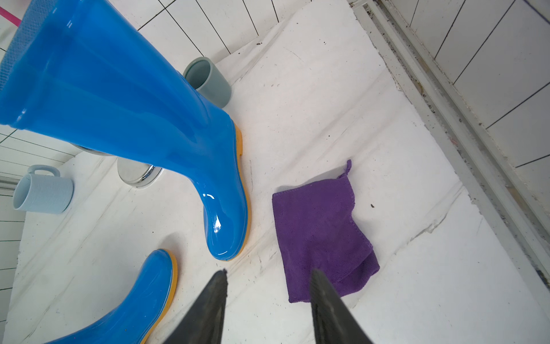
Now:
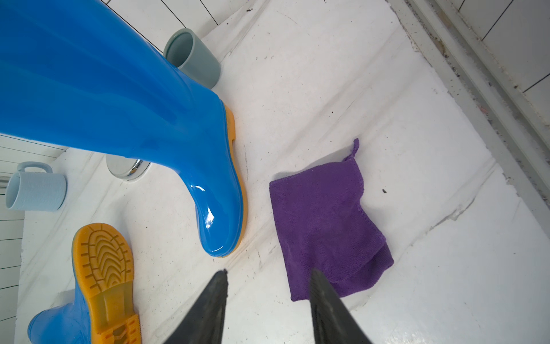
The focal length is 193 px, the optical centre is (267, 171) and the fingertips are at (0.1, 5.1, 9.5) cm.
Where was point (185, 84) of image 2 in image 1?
[204, 106]
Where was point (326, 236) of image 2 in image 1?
[322, 243]
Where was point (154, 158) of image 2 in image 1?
[176, 167]
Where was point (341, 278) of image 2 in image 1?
[334, 281]
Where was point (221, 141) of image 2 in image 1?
[231, 156]
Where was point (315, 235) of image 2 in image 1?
[312, 242]
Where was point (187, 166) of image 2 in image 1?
[201, 176]
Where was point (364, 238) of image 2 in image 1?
[354, 245]
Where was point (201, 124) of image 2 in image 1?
[214, 140]
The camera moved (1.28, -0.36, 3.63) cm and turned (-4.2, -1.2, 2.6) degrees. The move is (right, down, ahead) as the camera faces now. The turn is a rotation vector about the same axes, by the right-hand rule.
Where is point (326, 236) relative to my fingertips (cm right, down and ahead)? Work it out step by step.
Match in image 1: (322, 243)
Lens distortion: small, but non-square pixels can throw off triangulation
Estimated depth ≈ 22.4 cm
Right of the camera ≈ 6.8 cm
Down from the camera ≈ 7.1 cm
Offset = (right, down, depth) - fingertips = (6.8, 7.1, 22.4) - (0.1, 5.1, 9.5) = (6.7, 2.0, 12.9) cm
Between the fingers? no
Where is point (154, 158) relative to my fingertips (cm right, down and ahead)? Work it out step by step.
Match in image 1: (176, 167)
Lens distortion: small
Without the rotation = (176, 167) rotated by (4.2, 1.2, -2.6) degrees = (180, 157)
Shift in x = 180 - 154 = 26 px
Pixels from centre = 180 - 267 = -87 px
Depth = (focal length × move right - pixels from centre × move ahead) / shift = (193 × 1.28 - (-87) × 3.63) / 26 = (247.04 - (-315.81)) / 26 = 562.85 / 26 = 21.6 cm
Right of the camera = (x - centre x) × depth / focal length = (154 - 267) × 21.6 / 193 = -12.6 cm
Down from the camera = (y - centre y) × depth / focal length = (158 - 171) × 21.6 / 193 = -1.5 cm
Offset = (right, down, depth) - fingertips = (-12.6, -1.5, 21.6) - (0.1, 5.1, 9.5) = (-12.7, -6.6, 12.1) cm
Between the fingers? no
